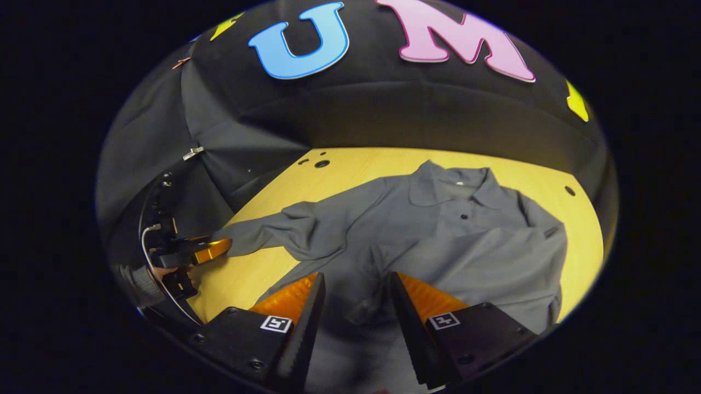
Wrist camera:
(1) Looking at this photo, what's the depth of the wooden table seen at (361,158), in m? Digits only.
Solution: 0.533
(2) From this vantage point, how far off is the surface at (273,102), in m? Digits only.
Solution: 0.457
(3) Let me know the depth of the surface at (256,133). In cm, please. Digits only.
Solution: 56.1
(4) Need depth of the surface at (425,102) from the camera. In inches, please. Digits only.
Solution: 14.0
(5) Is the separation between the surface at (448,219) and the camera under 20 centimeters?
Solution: no
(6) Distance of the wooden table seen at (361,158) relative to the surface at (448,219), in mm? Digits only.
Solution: 342
